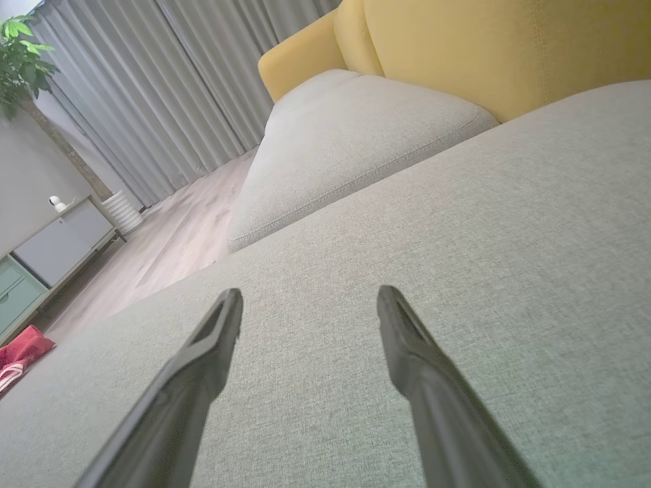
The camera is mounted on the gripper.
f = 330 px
Give me the depth of pixel column 589, row 22.
About 45.5 cm.
I'd like to know which is nearer the camera: pixel column 277, row 119 or pixel column 562, row 218.
Pixel column 562, row 218.
Compute the depth of pixel column 601, row 341 in camera coordinates.
About 15.8 cm.
